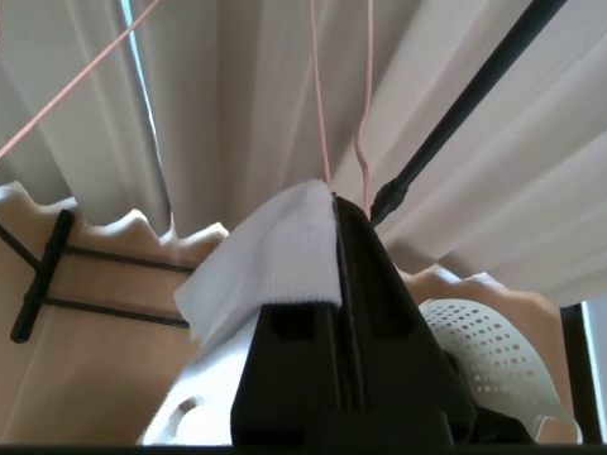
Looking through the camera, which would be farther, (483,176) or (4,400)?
(4,400)

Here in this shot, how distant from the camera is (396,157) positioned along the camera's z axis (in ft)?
2.983

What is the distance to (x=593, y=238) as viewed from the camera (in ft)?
3.420

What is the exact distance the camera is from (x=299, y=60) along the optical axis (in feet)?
2.184

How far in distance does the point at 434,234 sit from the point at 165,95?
794mm

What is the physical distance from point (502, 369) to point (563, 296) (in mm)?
452

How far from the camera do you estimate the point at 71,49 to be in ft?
2.315

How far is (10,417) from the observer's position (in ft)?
3.418

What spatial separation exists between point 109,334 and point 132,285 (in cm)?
15.4

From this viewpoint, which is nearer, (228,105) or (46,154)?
(228,105)

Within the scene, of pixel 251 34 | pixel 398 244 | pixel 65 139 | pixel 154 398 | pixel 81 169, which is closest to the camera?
pixel 251 34

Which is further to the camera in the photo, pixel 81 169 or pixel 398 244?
pixel 398 244

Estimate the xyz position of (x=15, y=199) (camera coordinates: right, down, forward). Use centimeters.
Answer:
(-91.1, -9.0, 127.4)

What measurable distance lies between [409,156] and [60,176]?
929mm

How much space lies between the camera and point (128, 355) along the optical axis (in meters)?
1.158

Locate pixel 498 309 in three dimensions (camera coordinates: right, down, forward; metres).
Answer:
(0.689, 0.287, 1.450)

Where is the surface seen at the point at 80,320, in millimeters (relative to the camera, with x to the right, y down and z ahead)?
(-644, 269, 1169)

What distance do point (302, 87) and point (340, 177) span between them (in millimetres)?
233

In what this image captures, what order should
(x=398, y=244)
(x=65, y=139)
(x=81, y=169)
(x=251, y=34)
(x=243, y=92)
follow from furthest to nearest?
(x=398, y=244) → (x=81, y=169) → (x=65, y=139) → (x=243, y=92) → (x=251, y=34)

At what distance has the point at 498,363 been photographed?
3.796ft

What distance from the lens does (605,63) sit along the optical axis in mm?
579

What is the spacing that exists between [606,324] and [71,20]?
63.76 inches

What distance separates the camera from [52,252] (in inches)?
47.28
